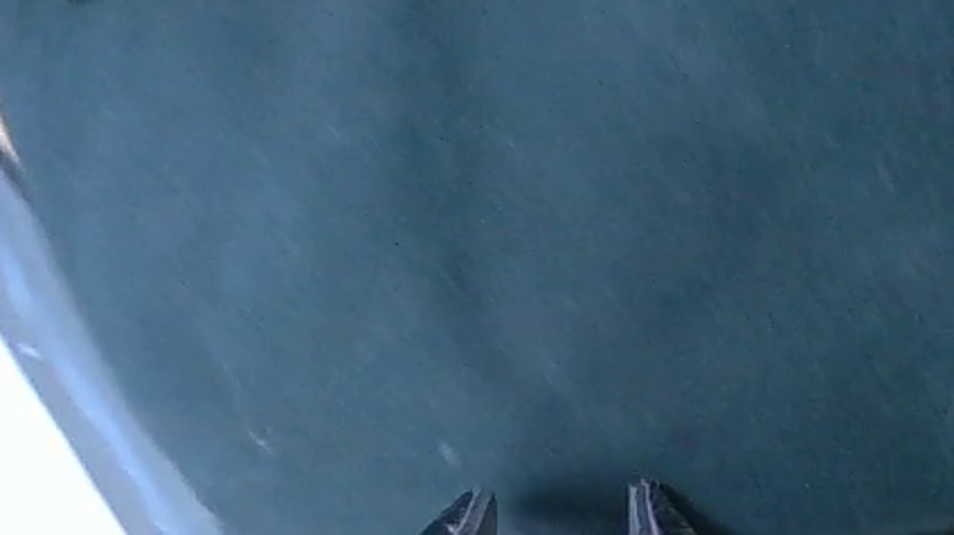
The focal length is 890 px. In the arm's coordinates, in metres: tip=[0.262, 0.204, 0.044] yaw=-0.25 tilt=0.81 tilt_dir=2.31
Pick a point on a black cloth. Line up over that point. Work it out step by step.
Black cloth: at (844, 192)
Where the gripper would land: (600, 480)
Error right in the image: about 0.036 m
Error up in the image: about 0.056 m
Image right, in the arm's axes = (cos(yaw), sin(yaw)) = (cos(-0.25), sin(-0.25)) = (0.969, -0.247)
Image up, in the arm's axes = (-sin(yaw), cos(yaw)) = (0.247, 0.969)
Move = error right * image right + error up * image up = 0.036 * (0.969, -0.247) + 0.056 * (0.247, 0.969) = (0.049, 0.045) m
Goal = tip + move = (0.262, 0.204) + (0.049, 0.045) = (0.311, 0.249) m
Distance to move = sqrt(0.049^2 + 0.045^2) = 0.067 m
Already lined up (within 0.02 m)? 0.067 >= 0.02, so no
